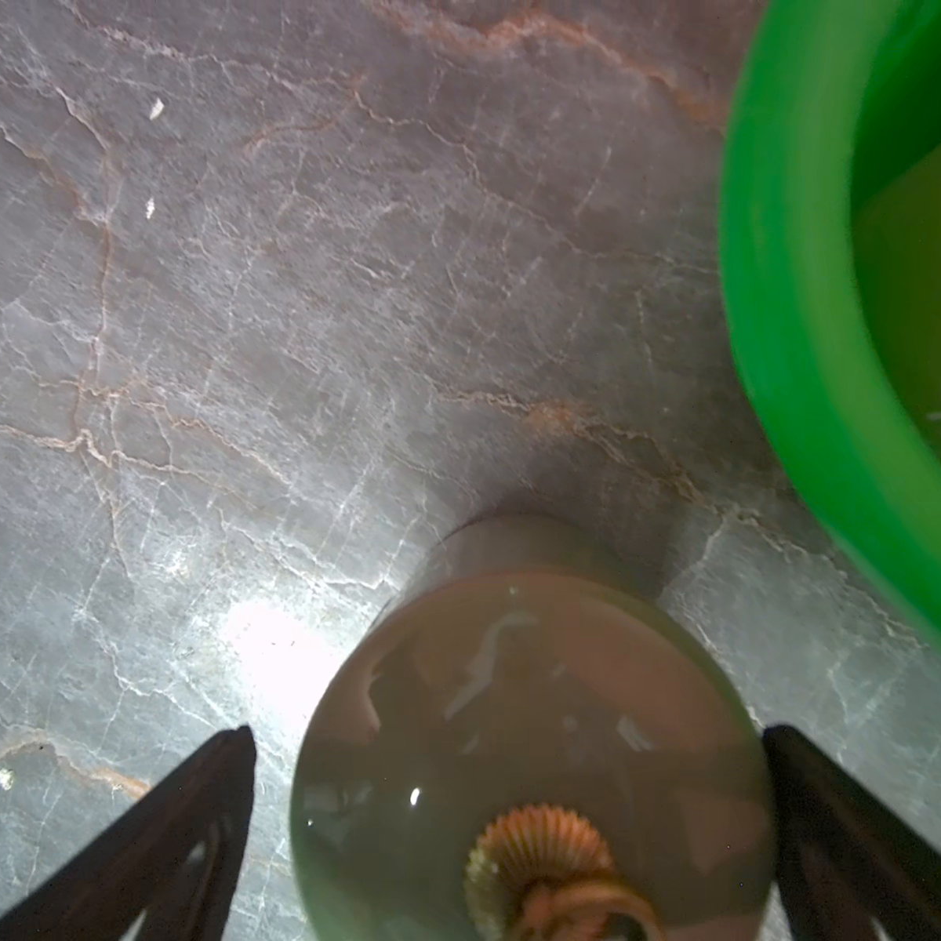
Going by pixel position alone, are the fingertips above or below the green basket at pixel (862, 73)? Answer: below
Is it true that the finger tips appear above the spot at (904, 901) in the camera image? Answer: yes
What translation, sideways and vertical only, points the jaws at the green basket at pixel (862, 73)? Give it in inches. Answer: 1.9 inches to the right; 3.9 inches up
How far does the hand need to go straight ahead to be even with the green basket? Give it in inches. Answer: 0.8 inches
